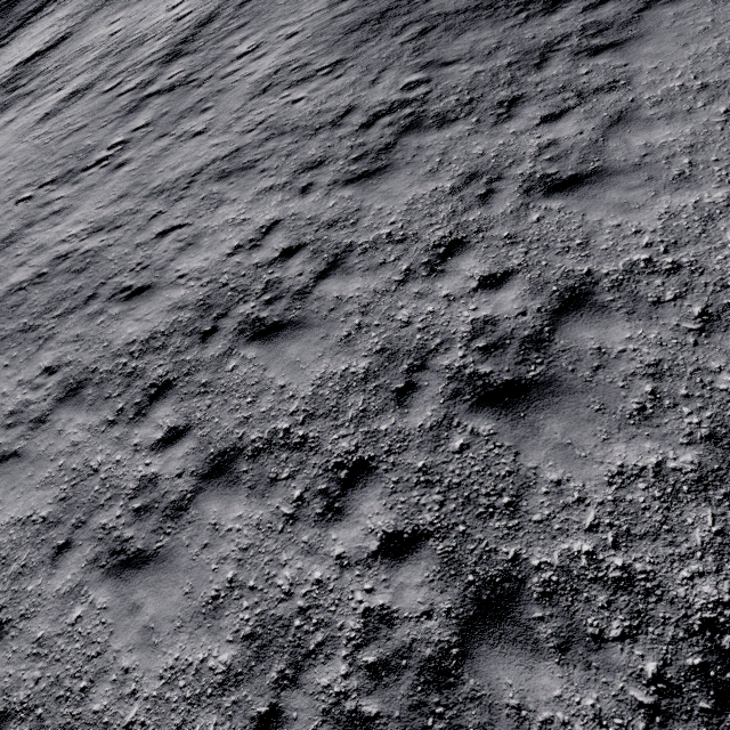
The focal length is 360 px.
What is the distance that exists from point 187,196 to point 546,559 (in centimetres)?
1125

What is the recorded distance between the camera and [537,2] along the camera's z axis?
9297mm

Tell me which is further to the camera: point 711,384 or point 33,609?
point 33,609

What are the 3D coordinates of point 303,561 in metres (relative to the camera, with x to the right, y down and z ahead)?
(-0.78, 2.52, 4.67)

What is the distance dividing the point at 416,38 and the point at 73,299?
1153 cm

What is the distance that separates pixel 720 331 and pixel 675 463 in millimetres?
1860

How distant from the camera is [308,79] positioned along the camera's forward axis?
11.1 meters

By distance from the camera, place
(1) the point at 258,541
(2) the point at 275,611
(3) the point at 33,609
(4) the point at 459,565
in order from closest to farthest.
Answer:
(4) the point at 459,565 < (2) the point at 275,611 < (1) the point at 258,541 < (3) the point at 33,609

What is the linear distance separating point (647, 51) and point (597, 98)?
158cm

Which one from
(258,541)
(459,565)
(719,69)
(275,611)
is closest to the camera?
(459,565)

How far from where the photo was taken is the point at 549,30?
858 cm

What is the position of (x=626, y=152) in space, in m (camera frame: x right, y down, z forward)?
(4.48, -3.64, 6.24)

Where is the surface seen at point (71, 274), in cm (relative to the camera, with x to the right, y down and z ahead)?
(-771, -238, 958)

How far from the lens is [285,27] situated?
13727mm

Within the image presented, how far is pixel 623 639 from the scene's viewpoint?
3553 millimetres

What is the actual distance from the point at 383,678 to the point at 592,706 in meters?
1.99

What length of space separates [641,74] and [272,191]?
789cm

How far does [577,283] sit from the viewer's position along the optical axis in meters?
5.38

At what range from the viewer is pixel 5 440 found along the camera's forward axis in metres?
7.16

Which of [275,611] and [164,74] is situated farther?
[164,74]

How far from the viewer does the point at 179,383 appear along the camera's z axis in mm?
6672

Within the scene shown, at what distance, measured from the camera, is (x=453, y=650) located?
3863 mm

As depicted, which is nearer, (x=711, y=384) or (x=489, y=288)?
(x=711, y=384)
